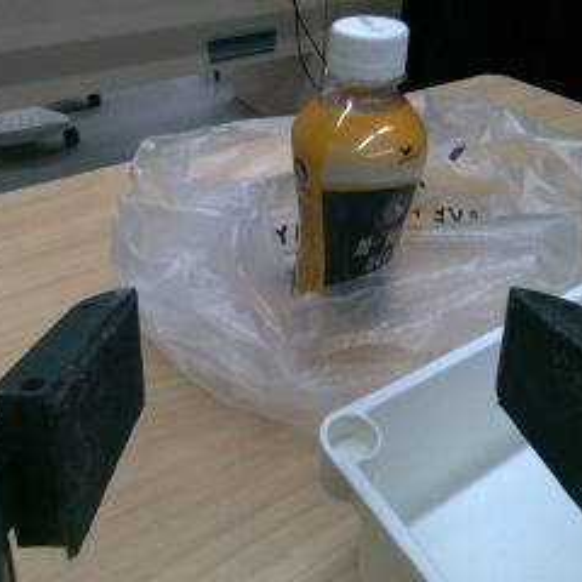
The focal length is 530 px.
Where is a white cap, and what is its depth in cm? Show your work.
Position in the image: (369, 37)
Endpoints: (328, 47), (406, 47)
Span in the image = 406 - 328 = 78 px
Physical span ≈ 2.9 cm
Distance from the camera = focal length * physical span / span in the image = 530 * 2.9 / 78 = 19.7 cm
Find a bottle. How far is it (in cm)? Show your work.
Position in the image: (360, 127)
Endpoints: (294, 154), (425, 152)
Span in the image = sqrt((425 - 294)^2 + (154 - 152)^2) = 131 px
Physical span ≈ 5.3 cm
Distance from the camera = focal length * physical span / span in the image = 530 * 5.3 / 131 = 21.4 cm
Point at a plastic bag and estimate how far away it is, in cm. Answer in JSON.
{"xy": [534, 195], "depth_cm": 34.4}
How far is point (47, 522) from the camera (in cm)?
7.0
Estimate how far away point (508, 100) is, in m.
0.584
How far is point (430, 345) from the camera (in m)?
0.189
